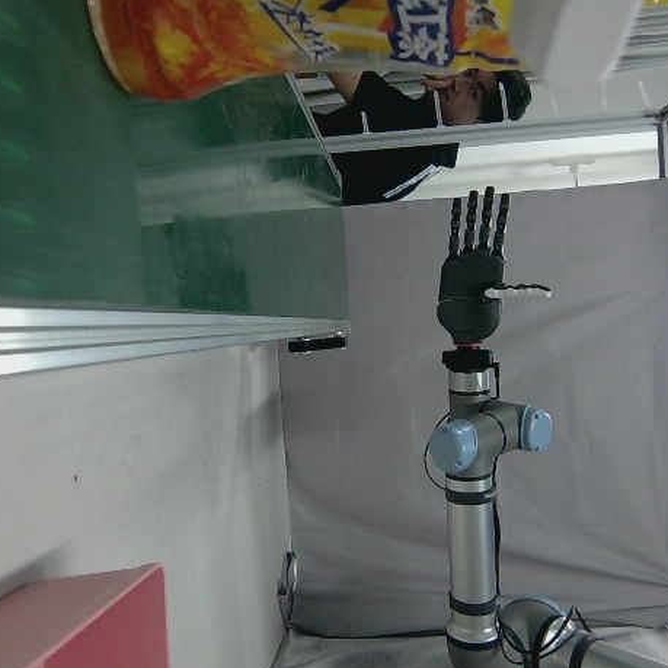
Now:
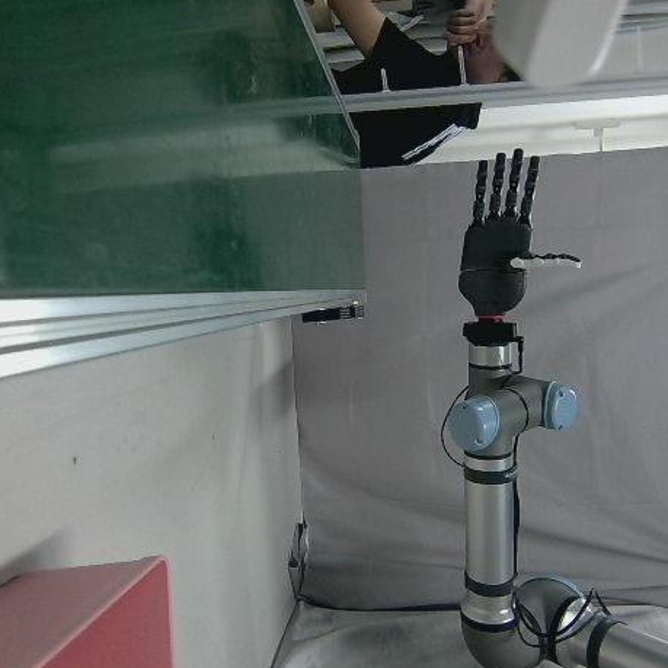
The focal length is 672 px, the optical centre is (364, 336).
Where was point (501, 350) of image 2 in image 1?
[479, 376]
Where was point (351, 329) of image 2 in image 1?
[336, 360]
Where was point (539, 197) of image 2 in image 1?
[510, 231]
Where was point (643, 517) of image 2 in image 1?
[624, 539]
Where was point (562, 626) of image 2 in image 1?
[544, 643]
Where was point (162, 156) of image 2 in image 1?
[169, 197]
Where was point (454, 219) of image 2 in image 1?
[432, 253]
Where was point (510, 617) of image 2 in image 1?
[493, 636]
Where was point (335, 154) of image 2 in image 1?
[319, 194]
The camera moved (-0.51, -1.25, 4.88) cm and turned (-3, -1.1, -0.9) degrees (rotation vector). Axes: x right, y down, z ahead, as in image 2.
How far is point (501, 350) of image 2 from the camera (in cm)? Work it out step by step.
Match in image 1: (479, 376)
Lens distortion: small
Without the rotation = (479, 376) rotated by (3, 1.1, 0.9) degrees = (492, 343)
Disparity in x = 492 − 501 = -9 px, too small to triangulate
Depth by eye ≈ 107.6 cm
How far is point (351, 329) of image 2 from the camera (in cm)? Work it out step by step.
Match in image 1: (336, 360)
Lens distortion: small
Without the rotation = (336, 360) rotated by (3, 1.1, 0.9) degrees = (349, 324)
Disparity in y = 324 − 329 = -5 px, too small to triangulate
Depth by eye ≈ 149.7 cm
